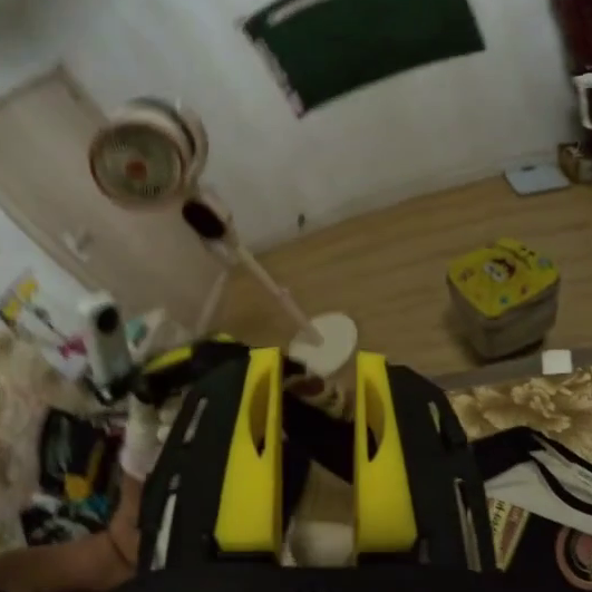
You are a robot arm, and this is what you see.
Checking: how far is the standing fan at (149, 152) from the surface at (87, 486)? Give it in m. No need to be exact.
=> 1.0 m
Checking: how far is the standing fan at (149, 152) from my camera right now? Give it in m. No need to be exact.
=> 0.8 m
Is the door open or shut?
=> Shut
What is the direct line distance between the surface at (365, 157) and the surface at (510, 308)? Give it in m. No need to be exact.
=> 1.6 m
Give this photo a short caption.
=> Yellow-jawed gripper in a cluttered room
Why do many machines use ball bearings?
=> They reduce friction between moving parts so shafts and wheels turn smoothly.
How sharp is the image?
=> Blurry and rather dim
